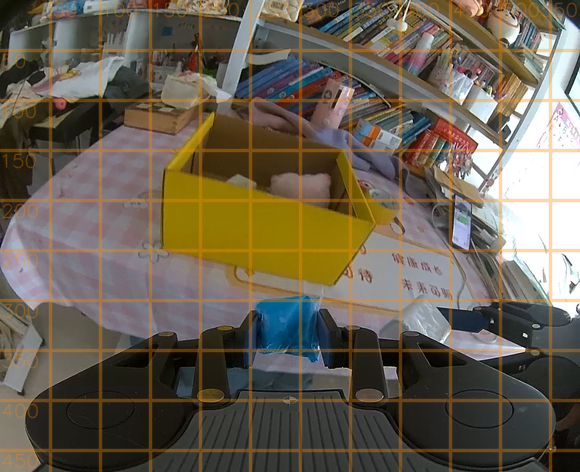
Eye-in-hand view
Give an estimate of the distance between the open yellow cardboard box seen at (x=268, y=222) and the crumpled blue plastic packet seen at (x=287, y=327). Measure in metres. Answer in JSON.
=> {"estimate_m": 0.174}
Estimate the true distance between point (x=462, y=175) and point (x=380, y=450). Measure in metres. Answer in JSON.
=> {"estimate_m": 1.047}
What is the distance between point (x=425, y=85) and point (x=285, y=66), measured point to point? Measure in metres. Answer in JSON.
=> {"estimate_m": 0.424}
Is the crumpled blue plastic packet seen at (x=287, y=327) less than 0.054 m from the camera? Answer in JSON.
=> {"estimate": false}
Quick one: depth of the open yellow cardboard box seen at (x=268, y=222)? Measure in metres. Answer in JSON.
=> {"estimate_m": 0.289}
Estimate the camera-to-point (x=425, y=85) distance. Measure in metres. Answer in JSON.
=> {"estimate_m": 0.613}
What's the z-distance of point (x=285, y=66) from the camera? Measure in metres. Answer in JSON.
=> {"estimate_m": 0.672}
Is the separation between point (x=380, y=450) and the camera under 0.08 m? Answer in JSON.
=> {"estimate": true}
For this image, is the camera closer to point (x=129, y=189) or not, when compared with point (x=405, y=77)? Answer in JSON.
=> {"estimate": true}
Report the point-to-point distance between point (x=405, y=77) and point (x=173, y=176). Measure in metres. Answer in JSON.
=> {"estimate_m": 0.760}
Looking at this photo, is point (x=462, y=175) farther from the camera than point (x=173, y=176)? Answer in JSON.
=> {"estimate": true}
